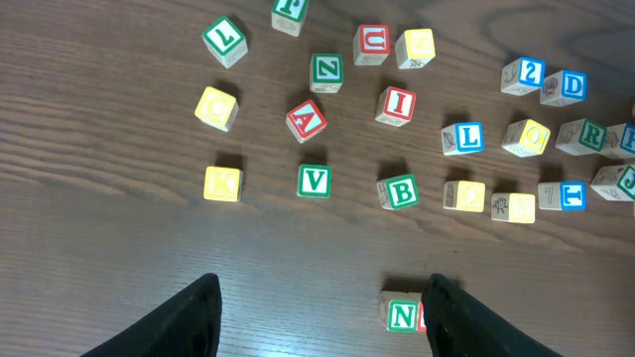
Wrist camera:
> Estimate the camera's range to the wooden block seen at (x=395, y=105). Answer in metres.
0.323m.
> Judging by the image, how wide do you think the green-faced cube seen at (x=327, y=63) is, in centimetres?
3.3cm.
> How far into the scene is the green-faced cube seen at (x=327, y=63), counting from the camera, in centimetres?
31.6cm.
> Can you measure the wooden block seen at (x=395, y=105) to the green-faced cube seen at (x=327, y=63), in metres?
0.079m.
